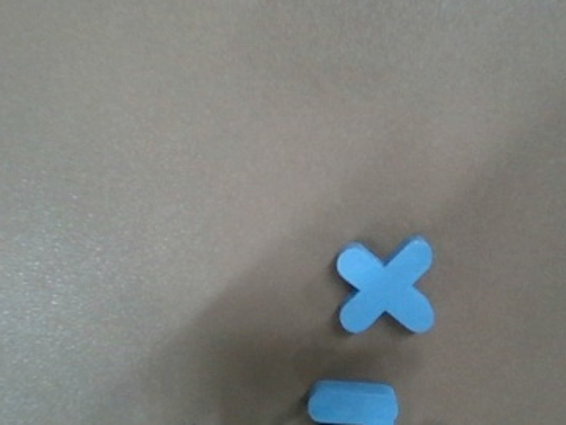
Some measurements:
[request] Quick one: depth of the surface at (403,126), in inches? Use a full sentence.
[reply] In this image, the depth of the surface at (403,126) is roughly 6 in.
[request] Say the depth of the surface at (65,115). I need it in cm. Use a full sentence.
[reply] Seen from the camera, the surface at (65,115) lies at a depth of 16 cm.
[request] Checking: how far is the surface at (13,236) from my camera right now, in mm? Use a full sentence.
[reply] The distance between the lens and the surface at (13,236) is 164 mm.
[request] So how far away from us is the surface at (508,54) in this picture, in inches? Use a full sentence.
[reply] The camera sees the surface at (508,54) at a depth of 6 in.
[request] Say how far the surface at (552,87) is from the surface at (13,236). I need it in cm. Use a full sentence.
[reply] Going straight from the surface at (552,87) to the surface at (13,236) covers 14 cm.
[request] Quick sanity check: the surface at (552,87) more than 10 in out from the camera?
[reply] No.
